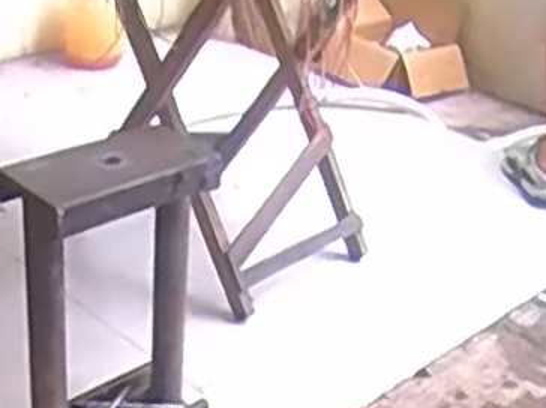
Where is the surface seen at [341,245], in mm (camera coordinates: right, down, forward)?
(128, 78, 1950)

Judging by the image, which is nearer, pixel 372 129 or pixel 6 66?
pixel 372 129

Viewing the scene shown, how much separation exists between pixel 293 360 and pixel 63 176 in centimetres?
72.0

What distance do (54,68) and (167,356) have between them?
1262 mm

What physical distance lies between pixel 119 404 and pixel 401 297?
0.673 m

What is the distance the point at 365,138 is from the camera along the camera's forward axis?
2.058 metres

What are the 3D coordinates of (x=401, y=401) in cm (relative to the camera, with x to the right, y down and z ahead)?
(7.2, 11.0, 58.2)

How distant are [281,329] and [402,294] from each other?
0.272m

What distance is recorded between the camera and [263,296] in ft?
6.081

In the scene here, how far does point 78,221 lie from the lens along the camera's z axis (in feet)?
3.920

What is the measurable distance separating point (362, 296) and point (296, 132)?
0.355 m

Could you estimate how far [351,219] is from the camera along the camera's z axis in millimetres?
1955

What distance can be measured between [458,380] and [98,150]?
788 mm

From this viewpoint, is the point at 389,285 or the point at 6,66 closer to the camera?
the point at 389,285

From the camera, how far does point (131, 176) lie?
1.242 metres

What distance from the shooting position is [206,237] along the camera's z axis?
5.659ft

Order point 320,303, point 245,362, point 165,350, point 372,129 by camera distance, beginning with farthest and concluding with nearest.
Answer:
point 372,129 → point 320,303 → point 245,362 → point 165,350

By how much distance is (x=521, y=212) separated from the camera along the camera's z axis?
2.176m

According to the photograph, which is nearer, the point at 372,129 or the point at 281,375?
the point at 281,375

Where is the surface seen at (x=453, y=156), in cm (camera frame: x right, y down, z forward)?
(38.5, -10.1, 221.6)

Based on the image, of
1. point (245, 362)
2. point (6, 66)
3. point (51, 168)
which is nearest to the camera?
point (51, 168)

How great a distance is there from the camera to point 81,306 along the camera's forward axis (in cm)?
173.2

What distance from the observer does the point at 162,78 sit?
1.634 m
